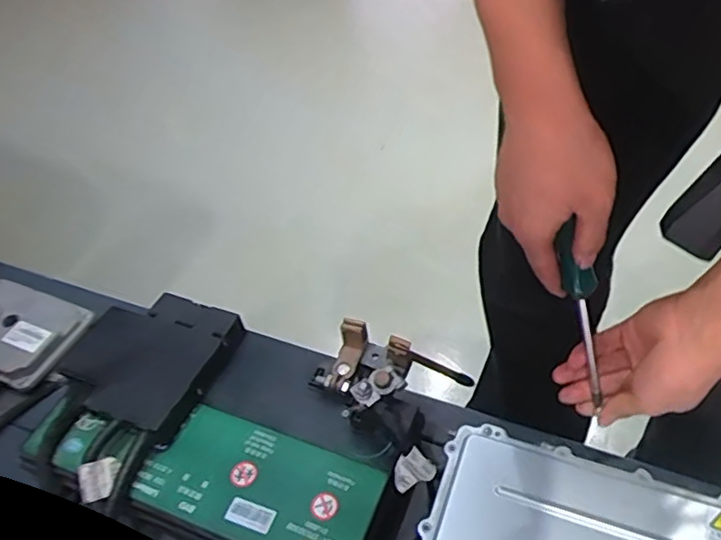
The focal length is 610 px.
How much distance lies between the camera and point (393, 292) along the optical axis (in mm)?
1417

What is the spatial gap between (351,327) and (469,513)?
8.05 inches

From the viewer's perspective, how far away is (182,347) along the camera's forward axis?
2.080ft

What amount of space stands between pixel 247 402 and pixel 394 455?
0.524ft

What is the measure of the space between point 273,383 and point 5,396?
1.048 feet

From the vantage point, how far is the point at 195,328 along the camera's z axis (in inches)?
25.49

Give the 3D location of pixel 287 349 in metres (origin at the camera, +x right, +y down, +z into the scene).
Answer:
(-0.076, 0.083, 0.647)

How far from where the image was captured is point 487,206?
147.7cm

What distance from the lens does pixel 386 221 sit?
155.4 centimetres

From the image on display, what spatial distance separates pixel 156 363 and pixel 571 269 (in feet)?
1.380

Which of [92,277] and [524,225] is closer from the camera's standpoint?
[524,225]

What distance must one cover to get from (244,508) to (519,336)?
1.196 ft

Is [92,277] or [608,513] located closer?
[608,513]

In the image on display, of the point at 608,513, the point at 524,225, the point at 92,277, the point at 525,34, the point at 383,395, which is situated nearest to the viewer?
the point at 525,34

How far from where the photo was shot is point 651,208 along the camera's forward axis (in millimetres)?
542

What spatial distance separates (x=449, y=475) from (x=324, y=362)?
0.568 ft

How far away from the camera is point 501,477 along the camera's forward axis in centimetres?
51.9

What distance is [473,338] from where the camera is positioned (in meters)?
1.413

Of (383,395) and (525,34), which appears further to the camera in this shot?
(383,395)

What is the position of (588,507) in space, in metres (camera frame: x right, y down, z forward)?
(0.191, 0.199, 0.496)

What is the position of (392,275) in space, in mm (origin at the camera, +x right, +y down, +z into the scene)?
(76, 13, 1427)

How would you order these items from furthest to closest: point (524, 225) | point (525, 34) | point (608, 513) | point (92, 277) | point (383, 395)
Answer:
point (92, 277) > point (383, 395) > point (608, 513) > point (524, 225) > point (525, 34)

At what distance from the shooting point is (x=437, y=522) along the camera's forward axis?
50.7cm
